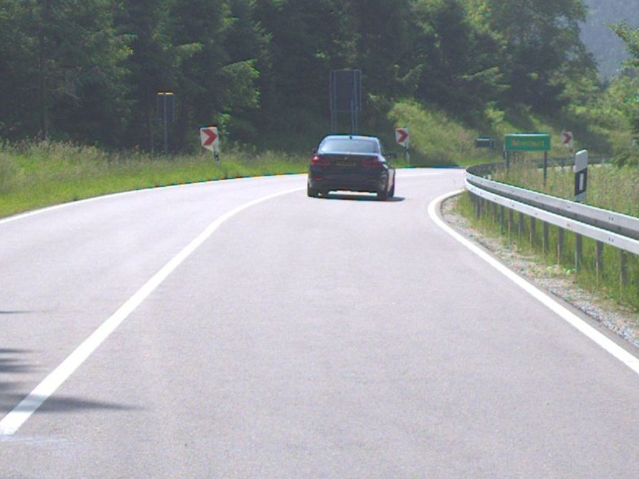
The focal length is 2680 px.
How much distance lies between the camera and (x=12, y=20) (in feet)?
257

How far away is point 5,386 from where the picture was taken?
1516cm

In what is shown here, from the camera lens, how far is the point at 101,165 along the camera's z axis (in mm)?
60185

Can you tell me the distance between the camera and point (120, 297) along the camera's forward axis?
22.4 m

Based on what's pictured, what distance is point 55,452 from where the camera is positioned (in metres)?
12.2

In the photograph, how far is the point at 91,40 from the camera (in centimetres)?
7847

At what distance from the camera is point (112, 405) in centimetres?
1414
